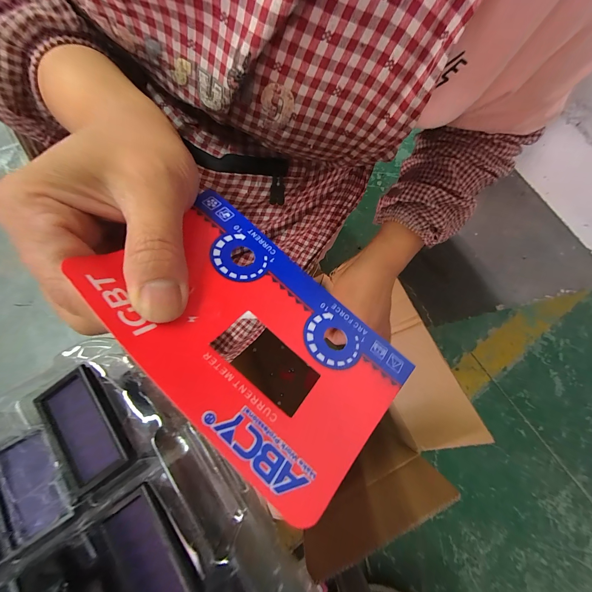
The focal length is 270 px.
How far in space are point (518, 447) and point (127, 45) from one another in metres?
1.367

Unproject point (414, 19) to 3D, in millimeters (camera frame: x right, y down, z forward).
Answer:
(57, -132, 128)

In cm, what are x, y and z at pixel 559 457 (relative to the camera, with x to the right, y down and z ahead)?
(89.9, 55.0, 91.6)

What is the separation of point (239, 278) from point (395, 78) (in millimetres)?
138

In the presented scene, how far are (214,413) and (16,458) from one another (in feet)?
0.349

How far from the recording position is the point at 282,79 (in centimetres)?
15.4

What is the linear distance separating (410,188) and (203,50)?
0.223 meters

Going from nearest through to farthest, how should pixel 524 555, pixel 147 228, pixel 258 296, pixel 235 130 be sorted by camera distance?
pixel 147 228
pixel 258 296
pixel 235 130
pixel 524 555

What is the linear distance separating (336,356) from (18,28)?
0.238 meters

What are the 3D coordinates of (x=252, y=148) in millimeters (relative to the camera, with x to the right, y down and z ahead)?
(-38, -131, 237)

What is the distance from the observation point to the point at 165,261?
105 mm

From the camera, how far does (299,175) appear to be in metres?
0.265

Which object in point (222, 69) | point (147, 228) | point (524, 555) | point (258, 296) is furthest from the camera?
point (524, 555)

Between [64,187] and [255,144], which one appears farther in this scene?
[255,144]

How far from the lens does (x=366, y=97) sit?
15.6 cm

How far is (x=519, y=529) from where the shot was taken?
865 millimetres

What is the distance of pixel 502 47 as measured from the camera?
0.149 metres

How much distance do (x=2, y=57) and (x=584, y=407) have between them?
1546mm

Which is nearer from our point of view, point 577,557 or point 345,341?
point 345,341

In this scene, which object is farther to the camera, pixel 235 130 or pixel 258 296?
pixel 235 130

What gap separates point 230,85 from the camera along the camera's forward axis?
155mm

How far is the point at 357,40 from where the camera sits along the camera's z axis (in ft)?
0.444

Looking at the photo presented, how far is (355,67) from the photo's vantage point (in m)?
0.144
